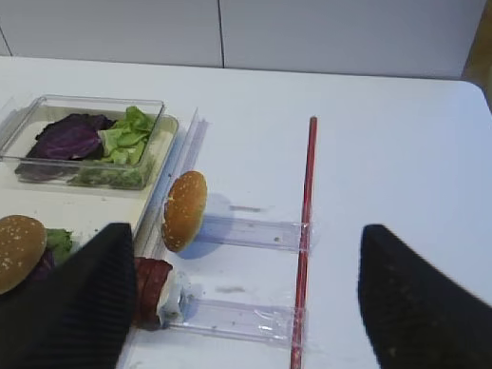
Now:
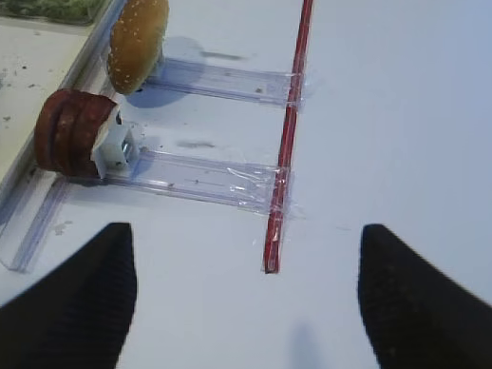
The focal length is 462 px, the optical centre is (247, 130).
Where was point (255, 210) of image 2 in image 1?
[279, 346]
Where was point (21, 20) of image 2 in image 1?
[90, 188]
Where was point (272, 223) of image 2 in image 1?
[293, 358]
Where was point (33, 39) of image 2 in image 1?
[101, 204]
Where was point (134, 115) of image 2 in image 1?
[181, 266]
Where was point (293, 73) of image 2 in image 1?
[302, 222]
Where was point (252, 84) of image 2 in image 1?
[271, 233]
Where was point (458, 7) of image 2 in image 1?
[430, 154]
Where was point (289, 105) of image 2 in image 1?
[301, 251]
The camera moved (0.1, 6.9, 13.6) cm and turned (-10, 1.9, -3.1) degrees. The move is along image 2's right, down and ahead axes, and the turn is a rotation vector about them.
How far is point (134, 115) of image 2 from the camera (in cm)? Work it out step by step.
Match in image 1: (181, 266)
Lens distortion: small
With the camera's turn undone = (181, 266) rotated by (10, -1.9, 3.1) degrees = (163, 178)
Shift in y = 178 - 115 = 63 px
Pixels from centre = 178 - 130 = 48 px
Depth = (focal length · move down - pixels from centre · move ahead) / shift = (462 · 6.9 - 48 · 13.6) / 63 = (3187.8 - 652.8) / 63 = 2535 / 63 = 40.2 cm
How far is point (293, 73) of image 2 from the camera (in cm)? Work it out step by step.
Match in image 1: (302, 222)
Lens distortion: small
With the camera's turn undone = (302, 222) rotated by (10, -1.9, 3.1) degrees = (283, 142)
Shift in y = 142 - 73 = 69 px
Pixels from centre = 142 - 130 = 12 px
Depth = (focal length · move down - pixels from centre · move ahead) / shift = (462 · 6.9 - 12 · 13.6) / 69 = (3187.8 - 163.2) / 69 = 3024.6 / 69 = 43.8 cm
